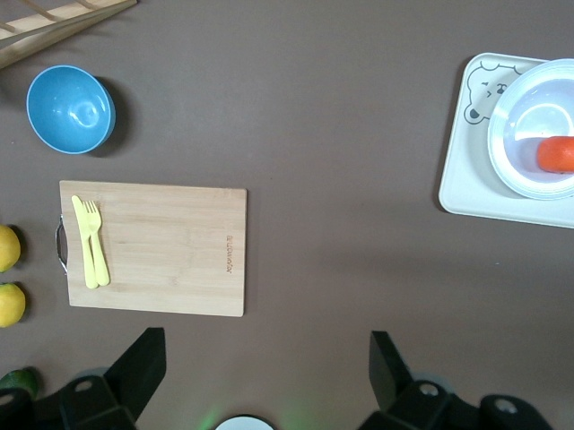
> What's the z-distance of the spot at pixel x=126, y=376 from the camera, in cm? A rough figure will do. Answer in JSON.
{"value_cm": 12}
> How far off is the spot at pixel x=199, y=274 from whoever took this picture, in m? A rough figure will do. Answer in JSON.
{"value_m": 0.63}
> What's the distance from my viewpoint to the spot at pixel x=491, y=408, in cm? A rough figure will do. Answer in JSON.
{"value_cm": 9}
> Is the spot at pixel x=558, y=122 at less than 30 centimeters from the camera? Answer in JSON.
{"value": false}
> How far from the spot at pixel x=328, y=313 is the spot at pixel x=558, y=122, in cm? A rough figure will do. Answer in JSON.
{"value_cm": 52}
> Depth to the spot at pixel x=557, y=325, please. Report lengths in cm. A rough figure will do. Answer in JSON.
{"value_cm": 65}
